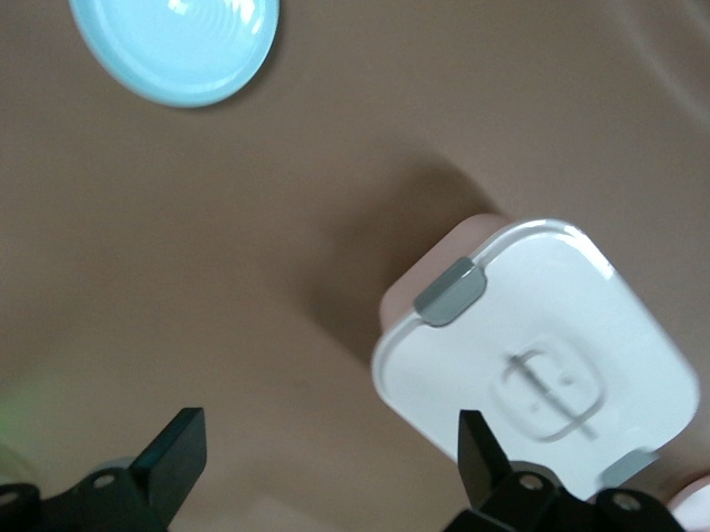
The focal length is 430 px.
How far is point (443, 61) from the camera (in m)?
0.45
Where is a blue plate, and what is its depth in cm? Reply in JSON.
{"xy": [178, 44], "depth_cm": 41.7}
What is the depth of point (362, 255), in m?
0.52
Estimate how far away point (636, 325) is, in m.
0.41
